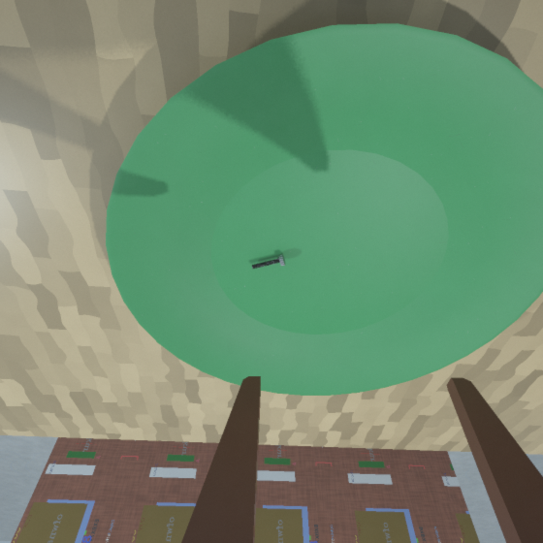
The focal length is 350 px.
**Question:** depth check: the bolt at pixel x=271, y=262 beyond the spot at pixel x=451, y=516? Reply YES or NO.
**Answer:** NO

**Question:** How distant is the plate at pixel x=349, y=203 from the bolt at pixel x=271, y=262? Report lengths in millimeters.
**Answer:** Roughly 57 millimeters

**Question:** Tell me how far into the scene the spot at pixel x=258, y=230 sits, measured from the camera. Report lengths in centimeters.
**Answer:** Roughly 20 centimeters

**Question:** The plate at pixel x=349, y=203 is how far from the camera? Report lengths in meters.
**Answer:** Roughly 0.19 meters

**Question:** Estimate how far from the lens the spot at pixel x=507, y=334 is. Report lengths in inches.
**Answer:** Roughly 11 inches

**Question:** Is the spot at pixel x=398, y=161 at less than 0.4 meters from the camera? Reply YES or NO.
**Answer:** YES

